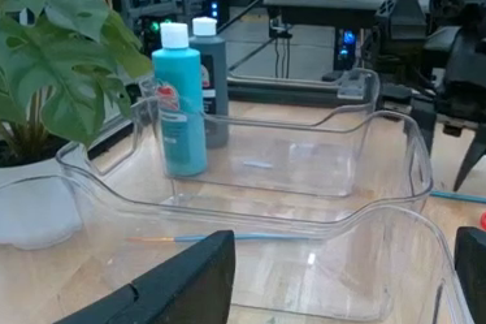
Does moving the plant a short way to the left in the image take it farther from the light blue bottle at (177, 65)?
yes
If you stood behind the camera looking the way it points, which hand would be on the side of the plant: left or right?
left
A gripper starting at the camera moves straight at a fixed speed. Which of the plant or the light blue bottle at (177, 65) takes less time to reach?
the plant
